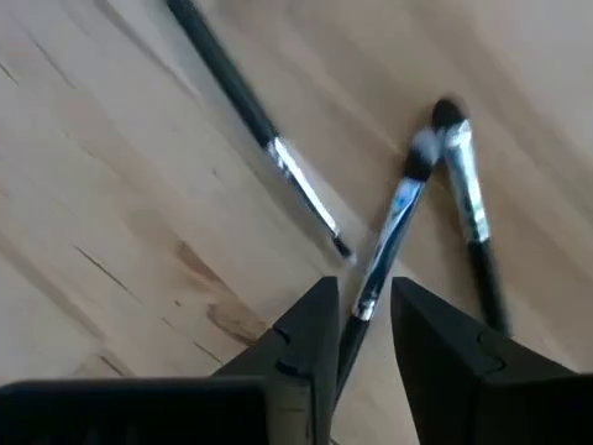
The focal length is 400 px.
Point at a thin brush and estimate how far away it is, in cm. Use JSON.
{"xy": [421, 160], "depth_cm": 10.7}
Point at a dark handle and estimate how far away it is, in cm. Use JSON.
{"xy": [192, 20], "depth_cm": 10.6}
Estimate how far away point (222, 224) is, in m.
0.12
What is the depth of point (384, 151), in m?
0.11
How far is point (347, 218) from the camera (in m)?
0.11
